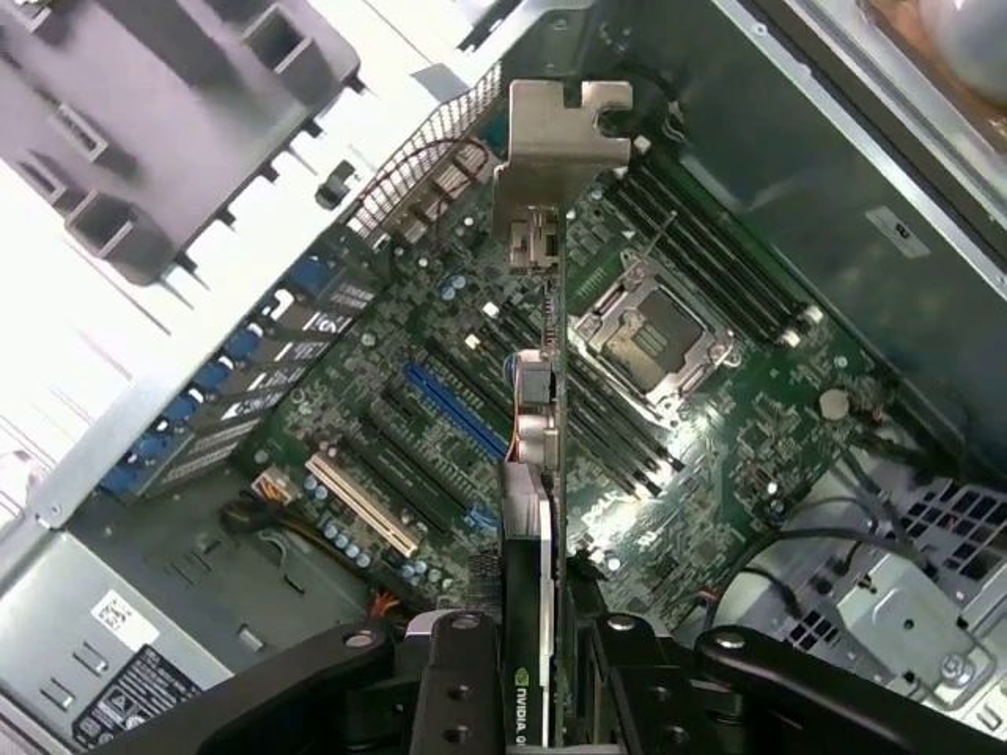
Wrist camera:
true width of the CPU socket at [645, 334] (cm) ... 8.2
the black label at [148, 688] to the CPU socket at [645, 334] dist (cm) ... 31.1
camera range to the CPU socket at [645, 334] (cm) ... 38.6
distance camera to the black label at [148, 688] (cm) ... 24.7
